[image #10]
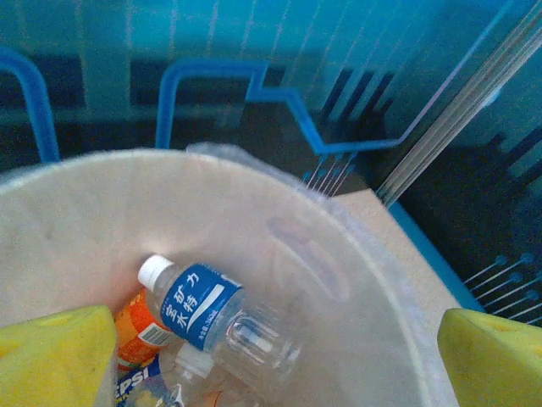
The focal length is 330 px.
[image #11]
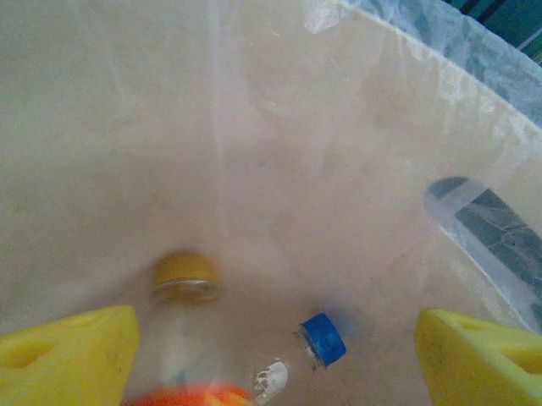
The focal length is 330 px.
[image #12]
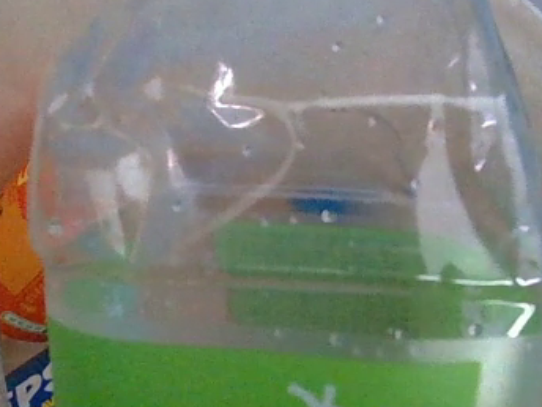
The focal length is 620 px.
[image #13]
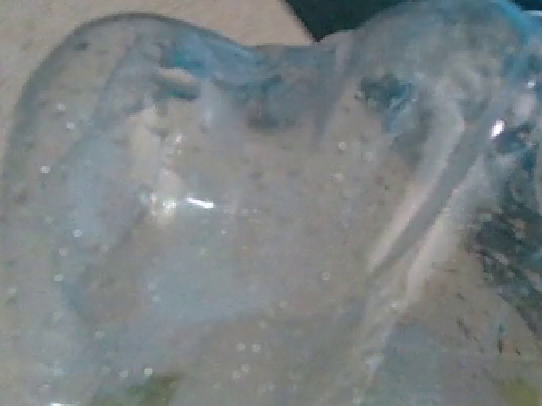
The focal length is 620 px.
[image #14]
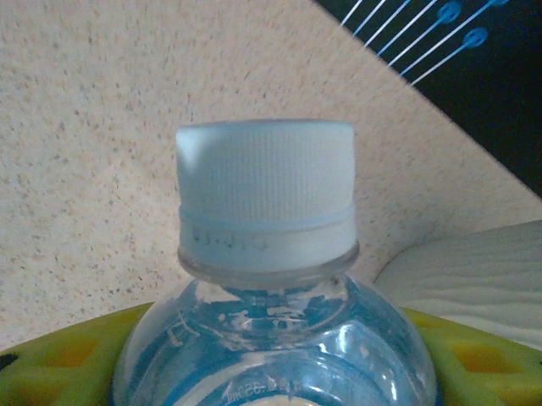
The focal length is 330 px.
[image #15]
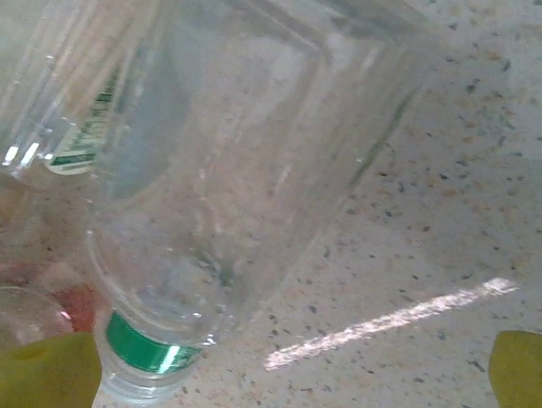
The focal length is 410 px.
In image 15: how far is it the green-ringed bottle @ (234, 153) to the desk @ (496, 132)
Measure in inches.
~3in
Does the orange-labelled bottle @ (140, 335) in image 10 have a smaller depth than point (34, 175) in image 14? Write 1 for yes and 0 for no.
0
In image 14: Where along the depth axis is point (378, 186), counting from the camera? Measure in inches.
~14in
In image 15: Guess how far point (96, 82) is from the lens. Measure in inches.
~4in
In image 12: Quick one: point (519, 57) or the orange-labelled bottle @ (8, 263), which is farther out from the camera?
the orange-labelled bottle @ (8, 263)
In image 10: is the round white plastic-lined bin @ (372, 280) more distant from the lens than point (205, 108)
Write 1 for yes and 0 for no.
0
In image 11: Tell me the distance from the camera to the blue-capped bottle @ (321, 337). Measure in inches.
~8in
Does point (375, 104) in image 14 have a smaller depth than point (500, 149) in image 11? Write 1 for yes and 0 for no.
0
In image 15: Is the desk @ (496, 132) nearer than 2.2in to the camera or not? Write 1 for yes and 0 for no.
0
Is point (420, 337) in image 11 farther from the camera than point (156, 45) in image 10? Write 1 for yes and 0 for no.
0
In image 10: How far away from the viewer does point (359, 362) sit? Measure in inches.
~9in
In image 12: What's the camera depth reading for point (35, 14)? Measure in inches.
~7in
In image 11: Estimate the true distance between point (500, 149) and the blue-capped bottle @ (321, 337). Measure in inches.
~6in
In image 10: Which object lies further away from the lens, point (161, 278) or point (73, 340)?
point (161, 278)
